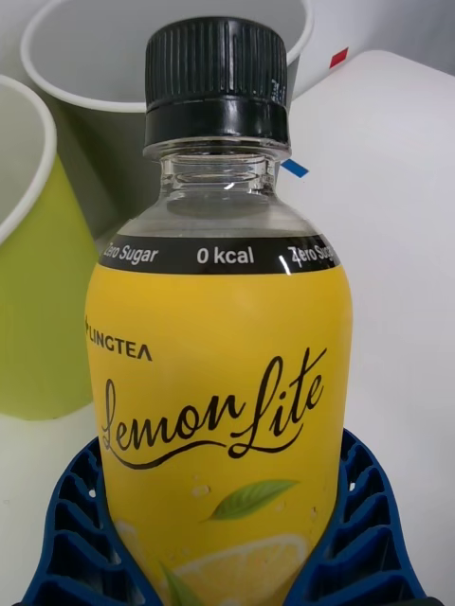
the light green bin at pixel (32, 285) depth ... 0.205 metres.
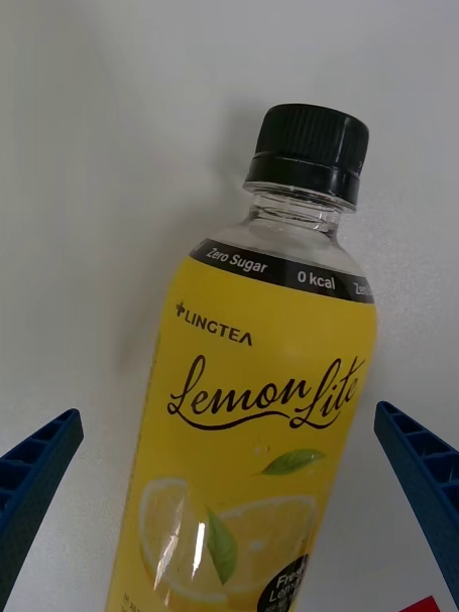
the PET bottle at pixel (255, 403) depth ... 0.093 metres.
